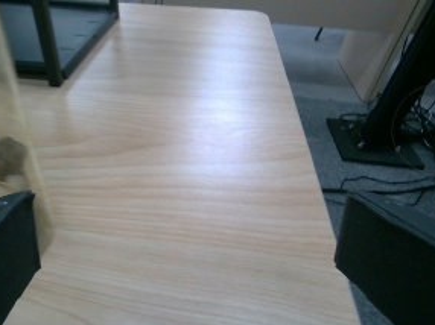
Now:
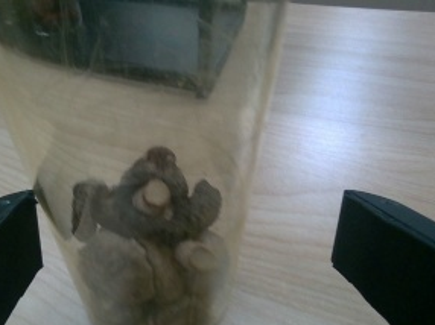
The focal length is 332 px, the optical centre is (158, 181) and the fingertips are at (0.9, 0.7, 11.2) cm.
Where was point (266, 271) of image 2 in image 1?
[87, 212]
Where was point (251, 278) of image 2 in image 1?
[73, 219]
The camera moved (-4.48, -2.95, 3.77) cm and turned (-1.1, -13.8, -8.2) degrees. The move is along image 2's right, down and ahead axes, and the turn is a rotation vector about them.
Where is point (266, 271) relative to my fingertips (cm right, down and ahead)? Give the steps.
In image 1: (87, 212)
Lens distortion: small
Corrected for the turn = (87, 212) rotated by (1.1, 13.8, 8.2) degrees = (165, 200)
Shift in x = 165 - 266 = -101 px
Pixels from centre = 165 - 158 = 7 px
Depth = (focal length * move right - pixels from centre * move ahead) / shift = (332 * (-4.48) - 7 * 3.77) / (-101) = (-1487.36 - 26.39) / (-101) = -1513.75 / (-101) = 15.0 cm
Right of the camera = (x - centre x) * depth / focal length = (266 - 158) * 15.0 / 332 = 4.9 cm
Down from the camera = (y - centre y) * depth / focal length = (271 - 181) * 15.0 / 332 = 4.1 cm
From the fingertips = (right, down, depth) - fingertips = (4.9, 4.1, 15.0) - (0.9, 0.7, 11.2) = (4.0, 3.4, 3.8) cm
Is that point where the fingertips would close? no
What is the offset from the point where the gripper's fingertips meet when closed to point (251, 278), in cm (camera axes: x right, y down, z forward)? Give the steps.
In image 1: (73, 219)
Lens distortion: small
Corrected for the turn = (73, 219) rotated by (1.1, 13.8, 8.2) degrees = (151, 205)
Shift in x = 151 - 251 = -100 px
Pixels from centre = 151 - 158 = -7 px
Depth = (focal length * move right - pixels from centre * move ahead) / shift = (332 * (-4.48) - (-7) * 3.77) / (-100) = (-1487.36 - (-26.39)) / (-100) = -1460.97 / (-100) = 14.6 cm
Right of the camera = (x - centre x) * depth / focal length = (251 - 158) * 14.6 / 332 = 4.1 cm
Down from the camera = (y - centre y) * depth / focal length = (278 - 181) * 14.6 / 332 = 4.3 cm
From the fingertips = (right, down, depth) - fingertips = (4.1, 4.3, 14.6) - (0.9, 0.7, 11.2) = (3.2, 3.6, 3.4) cm
Is that point where the fingertips would close? no
